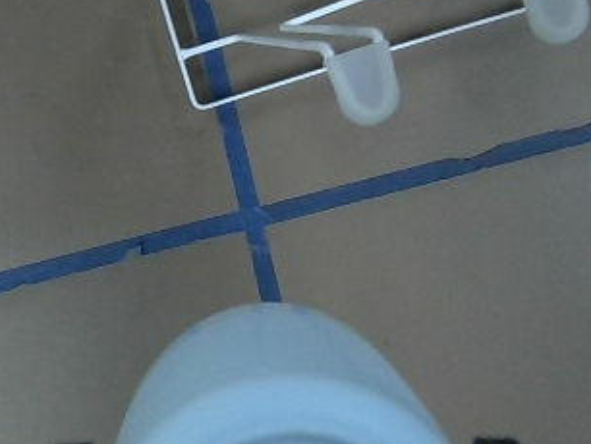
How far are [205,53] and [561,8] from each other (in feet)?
0.605

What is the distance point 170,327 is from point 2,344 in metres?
0.081

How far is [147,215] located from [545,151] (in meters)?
0.198

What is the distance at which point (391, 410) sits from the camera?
0.136 metres

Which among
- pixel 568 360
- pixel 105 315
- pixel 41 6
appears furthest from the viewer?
pixel 568 360

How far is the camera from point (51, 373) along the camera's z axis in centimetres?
43.1

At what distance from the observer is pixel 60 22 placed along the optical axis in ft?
1.320

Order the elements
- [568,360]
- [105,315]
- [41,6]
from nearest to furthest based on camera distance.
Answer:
1. [41,6]
2. [105,315]
3. [568,360]

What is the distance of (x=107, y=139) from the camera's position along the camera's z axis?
41.6cm

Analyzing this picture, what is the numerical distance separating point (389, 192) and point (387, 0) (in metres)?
0.092

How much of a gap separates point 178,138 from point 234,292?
3.17 inches

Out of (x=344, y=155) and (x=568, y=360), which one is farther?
(x=568, y=360)

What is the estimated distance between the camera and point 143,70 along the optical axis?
16.23 inches

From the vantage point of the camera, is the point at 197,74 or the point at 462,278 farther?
the point at 462,278

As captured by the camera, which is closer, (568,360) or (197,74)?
(197,74)

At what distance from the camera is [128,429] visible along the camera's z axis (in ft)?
0.480

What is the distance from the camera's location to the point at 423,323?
0.457m

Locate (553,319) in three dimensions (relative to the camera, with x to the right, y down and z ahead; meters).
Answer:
(0.129, 0.048, 0.467)

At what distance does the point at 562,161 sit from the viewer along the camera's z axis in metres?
0.453

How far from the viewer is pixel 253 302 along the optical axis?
441 millimetres

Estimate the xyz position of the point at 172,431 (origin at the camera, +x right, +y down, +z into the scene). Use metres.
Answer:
(-0.018, 0.031, 0.132)

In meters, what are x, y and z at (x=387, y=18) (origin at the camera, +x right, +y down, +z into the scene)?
(0.044, -0.098, 0.426)
